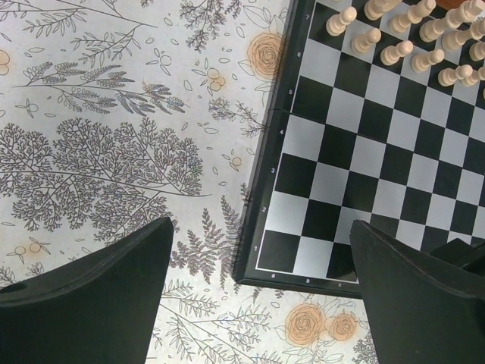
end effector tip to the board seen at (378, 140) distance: 18.3 cm
